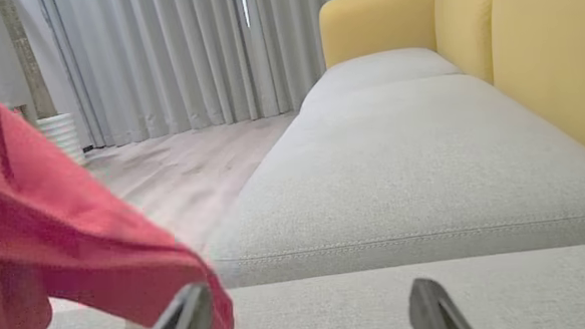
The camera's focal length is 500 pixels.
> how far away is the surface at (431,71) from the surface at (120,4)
2.75 metres
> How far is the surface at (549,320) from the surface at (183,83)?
3.72 metres
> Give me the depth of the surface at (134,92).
3.88 metres
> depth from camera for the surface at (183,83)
3.82 metres
